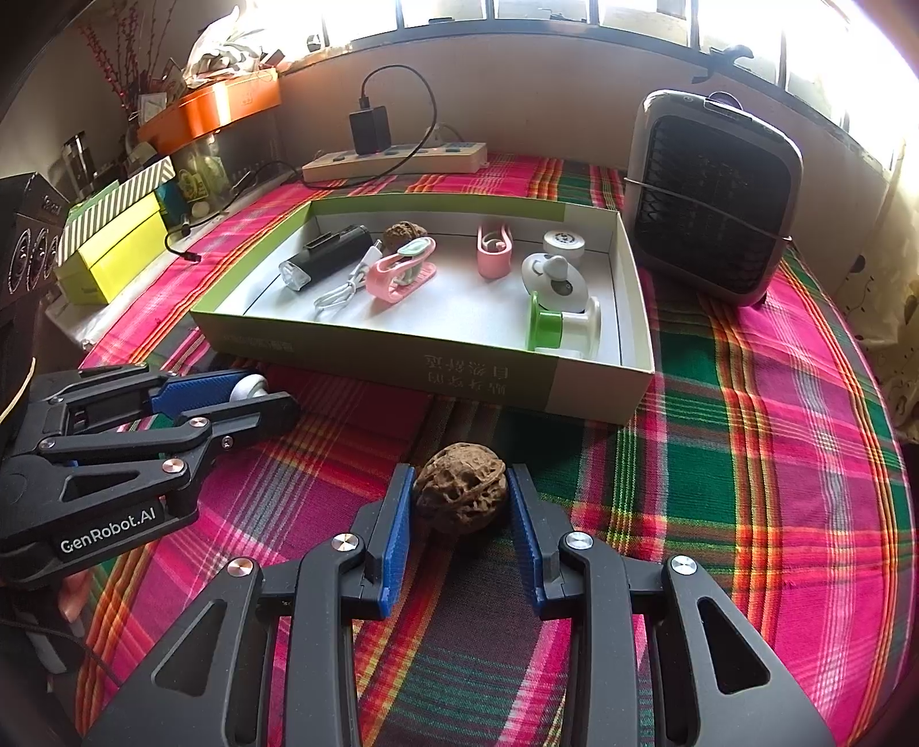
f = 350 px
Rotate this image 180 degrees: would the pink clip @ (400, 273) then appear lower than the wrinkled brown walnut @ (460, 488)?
Yes
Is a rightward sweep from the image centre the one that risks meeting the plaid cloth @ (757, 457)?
Yes
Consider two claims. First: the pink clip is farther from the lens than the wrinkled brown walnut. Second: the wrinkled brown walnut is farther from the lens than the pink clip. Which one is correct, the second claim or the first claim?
The first claim
